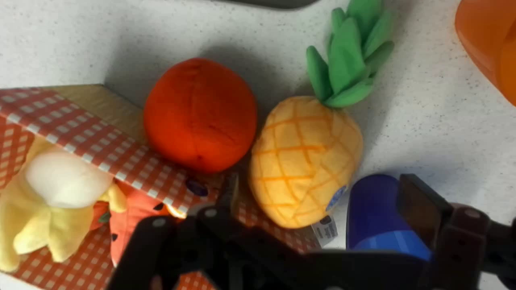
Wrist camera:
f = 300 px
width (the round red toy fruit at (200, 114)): 0.077 metres.
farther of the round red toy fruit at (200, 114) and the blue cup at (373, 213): The blue cup.
